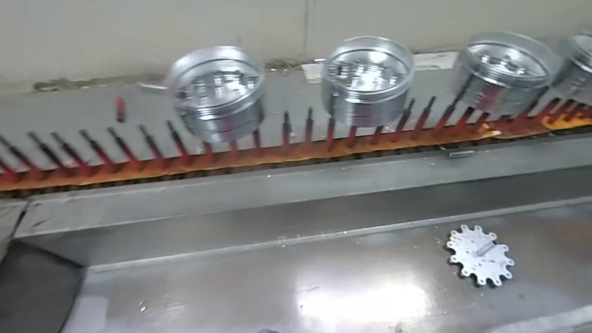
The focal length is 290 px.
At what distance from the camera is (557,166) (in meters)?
0.778

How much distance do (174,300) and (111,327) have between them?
0.134 meters

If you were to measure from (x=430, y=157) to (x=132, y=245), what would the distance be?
75.2 centimetres

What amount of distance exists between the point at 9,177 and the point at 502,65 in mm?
1076

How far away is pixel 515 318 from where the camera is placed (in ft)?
2.211

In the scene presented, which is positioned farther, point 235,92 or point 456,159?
point 456,159

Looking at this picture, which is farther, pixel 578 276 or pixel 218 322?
pixel 578 276

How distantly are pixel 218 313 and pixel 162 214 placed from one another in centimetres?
26.4

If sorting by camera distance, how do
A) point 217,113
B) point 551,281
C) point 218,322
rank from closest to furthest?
point 217,113, point 218,322, point 551,281

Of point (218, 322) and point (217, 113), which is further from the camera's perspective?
point (218, 322)

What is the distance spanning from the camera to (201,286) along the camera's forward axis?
2.260 ft

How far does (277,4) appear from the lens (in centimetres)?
88.2

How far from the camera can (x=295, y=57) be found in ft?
3.044

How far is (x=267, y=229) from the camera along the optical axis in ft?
2.738

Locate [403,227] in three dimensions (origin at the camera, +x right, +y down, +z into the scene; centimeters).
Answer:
(29.3, 16.8, 78.6)

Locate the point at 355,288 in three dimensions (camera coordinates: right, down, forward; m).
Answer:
(0.140, 0.289, 0.681)

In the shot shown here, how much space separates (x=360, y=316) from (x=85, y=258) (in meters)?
0.662

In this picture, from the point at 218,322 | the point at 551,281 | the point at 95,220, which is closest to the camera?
the point at 95,220

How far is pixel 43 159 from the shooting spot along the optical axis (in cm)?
58.9

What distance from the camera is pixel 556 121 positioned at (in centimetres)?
76.4

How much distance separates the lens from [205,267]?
0.709 metres

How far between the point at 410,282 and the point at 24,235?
0.828 m

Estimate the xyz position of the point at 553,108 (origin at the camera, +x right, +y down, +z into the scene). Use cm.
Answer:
(64.3, -14.5, 71.8)
